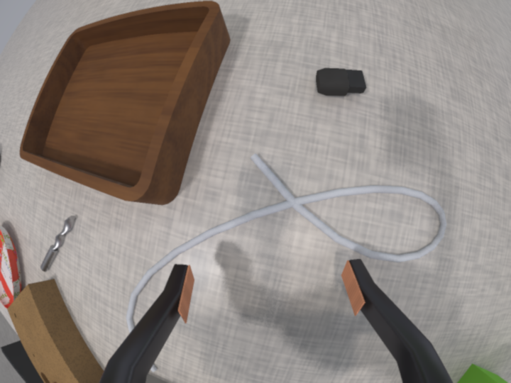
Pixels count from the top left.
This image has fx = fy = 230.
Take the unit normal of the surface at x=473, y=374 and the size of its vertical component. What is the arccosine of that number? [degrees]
90°
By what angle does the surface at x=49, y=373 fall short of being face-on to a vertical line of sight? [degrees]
4°
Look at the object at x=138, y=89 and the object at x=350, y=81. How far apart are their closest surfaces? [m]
0.080 metres
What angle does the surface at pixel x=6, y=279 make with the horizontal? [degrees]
0°
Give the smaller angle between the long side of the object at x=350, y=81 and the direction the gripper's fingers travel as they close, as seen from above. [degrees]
0°
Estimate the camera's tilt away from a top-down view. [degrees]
9°
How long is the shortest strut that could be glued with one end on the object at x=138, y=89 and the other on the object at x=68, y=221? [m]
0.037 metres
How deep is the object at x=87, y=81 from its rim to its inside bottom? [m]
0.032 metres
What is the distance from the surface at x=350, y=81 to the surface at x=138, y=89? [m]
0.175 metres
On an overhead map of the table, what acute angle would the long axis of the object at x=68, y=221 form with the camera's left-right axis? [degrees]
43°
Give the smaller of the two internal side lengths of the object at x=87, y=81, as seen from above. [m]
0.151 metres
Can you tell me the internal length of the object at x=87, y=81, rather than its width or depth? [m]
0.194 metres
